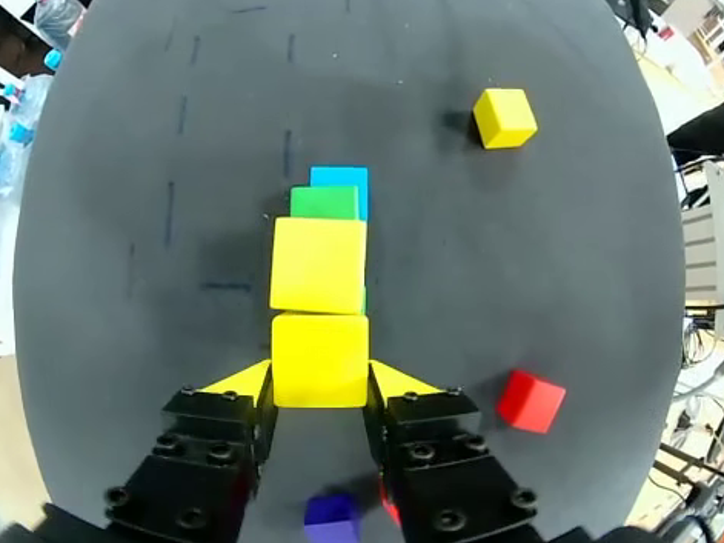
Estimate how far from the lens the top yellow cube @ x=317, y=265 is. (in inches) 4.1 in.
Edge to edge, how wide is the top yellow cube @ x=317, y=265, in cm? 3.0 cm.
